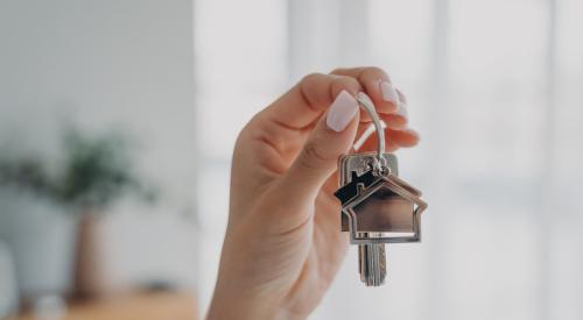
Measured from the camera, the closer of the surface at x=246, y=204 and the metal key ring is the metal key ring.
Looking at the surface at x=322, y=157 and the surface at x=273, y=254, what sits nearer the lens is the surface at x=322, y=157.
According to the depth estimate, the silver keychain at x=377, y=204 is 16.6 inches from the camera.
